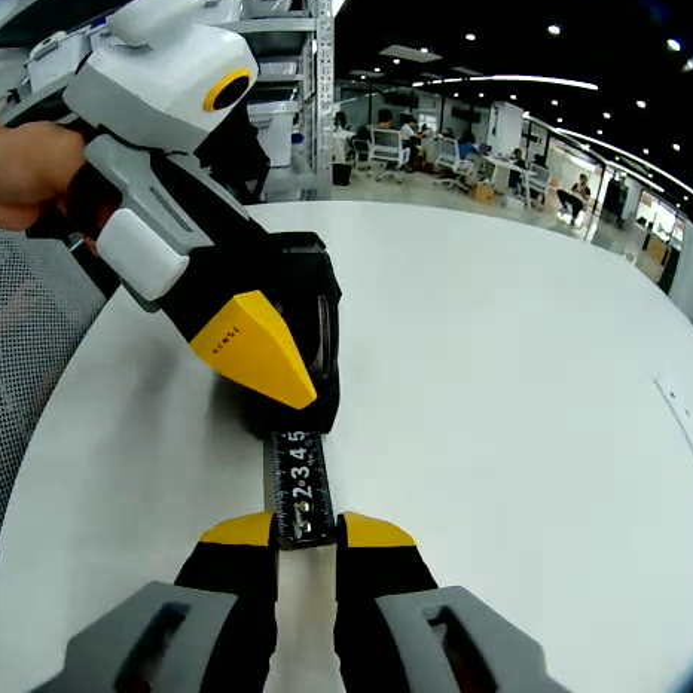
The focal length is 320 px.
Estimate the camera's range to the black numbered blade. It's 0.123 m away.
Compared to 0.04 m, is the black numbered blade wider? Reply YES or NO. NO
